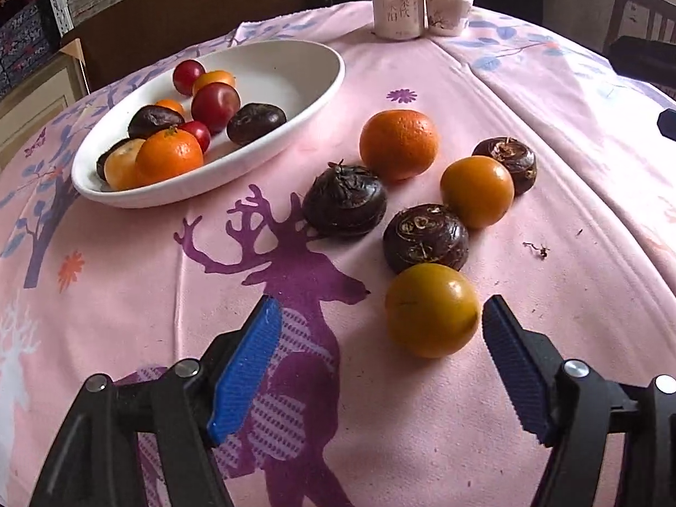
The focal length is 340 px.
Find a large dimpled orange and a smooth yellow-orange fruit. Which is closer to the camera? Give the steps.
Large dimpled orange: pixel (397, 145), depth: about 17.9 cm
Smooth yellow-orange fruit: pixel (477, 192), depth: about 15.9 cm
Comparison: 15.9 < 17.9
Answer: smooth yellow-orange fruit
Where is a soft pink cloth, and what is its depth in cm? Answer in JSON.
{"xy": [440, 404], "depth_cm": 11.6}
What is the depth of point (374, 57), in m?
0.35
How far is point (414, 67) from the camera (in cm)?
32.1
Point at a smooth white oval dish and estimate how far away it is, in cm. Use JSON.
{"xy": [298, 73], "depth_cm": 30.3}
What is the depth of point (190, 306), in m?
0.15
